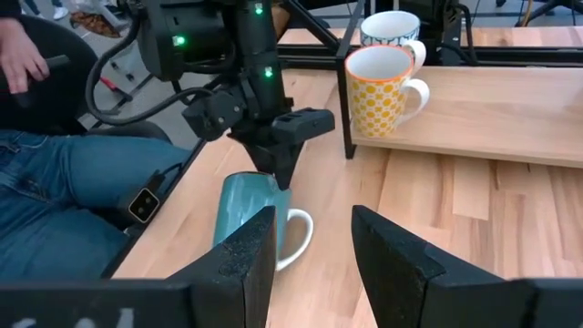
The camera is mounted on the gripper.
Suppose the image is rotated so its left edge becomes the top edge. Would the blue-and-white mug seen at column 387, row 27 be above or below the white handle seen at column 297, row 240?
below
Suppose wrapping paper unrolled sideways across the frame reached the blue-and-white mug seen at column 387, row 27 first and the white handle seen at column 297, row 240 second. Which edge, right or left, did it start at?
right
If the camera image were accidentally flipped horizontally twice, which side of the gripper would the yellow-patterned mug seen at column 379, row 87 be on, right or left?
right
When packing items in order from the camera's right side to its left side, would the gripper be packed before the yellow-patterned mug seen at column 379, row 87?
no
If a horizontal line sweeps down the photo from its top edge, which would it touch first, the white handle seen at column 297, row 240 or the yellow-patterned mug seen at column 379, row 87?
the yellow-patterned mug
